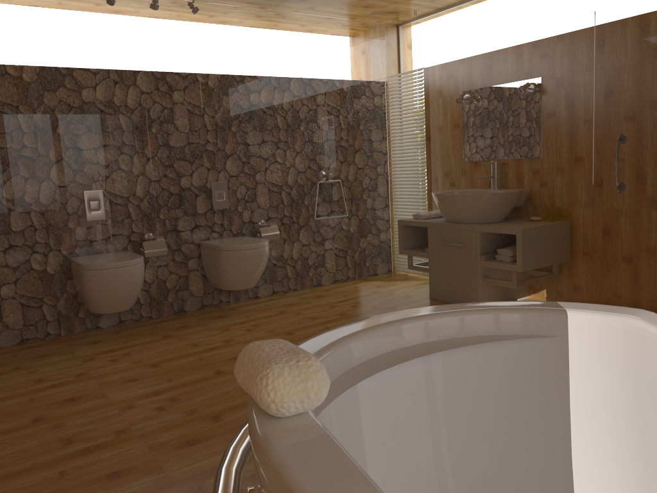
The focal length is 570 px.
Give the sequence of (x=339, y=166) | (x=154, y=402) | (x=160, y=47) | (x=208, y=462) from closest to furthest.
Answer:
(x=208, y=462), (x=154, y=402), (x=160, y=47), (x=339, y=166)

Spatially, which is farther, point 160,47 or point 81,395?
point 160,47

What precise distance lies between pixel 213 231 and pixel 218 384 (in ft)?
5.62

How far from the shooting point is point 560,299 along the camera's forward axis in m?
3.83

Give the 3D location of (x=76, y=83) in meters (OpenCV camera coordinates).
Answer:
(-1.60, -1.04, 3.62)

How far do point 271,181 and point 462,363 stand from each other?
342 centimetres

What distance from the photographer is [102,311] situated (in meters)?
3.52

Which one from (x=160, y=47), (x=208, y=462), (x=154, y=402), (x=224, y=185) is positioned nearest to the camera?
(x=208, y=462)

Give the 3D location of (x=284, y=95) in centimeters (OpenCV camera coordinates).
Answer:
(-34, -118, 445)

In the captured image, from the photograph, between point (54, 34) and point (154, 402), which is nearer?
point (154, 402)

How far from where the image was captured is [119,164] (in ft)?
12.5

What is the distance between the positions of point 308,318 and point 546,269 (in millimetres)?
1665

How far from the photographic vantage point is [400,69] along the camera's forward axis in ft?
16.6

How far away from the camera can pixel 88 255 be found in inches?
146

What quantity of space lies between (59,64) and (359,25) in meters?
2.40

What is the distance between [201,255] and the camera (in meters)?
4.16

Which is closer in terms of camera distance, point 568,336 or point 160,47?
point 568,336

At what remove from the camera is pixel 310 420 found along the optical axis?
725 millimetres

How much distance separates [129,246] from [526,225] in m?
2.63

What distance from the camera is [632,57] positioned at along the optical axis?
2.61 metres

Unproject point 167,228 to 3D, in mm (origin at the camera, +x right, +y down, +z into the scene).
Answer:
(-1137, -125, 4025)

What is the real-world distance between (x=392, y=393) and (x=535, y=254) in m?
2.67

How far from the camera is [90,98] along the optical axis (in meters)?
3.67
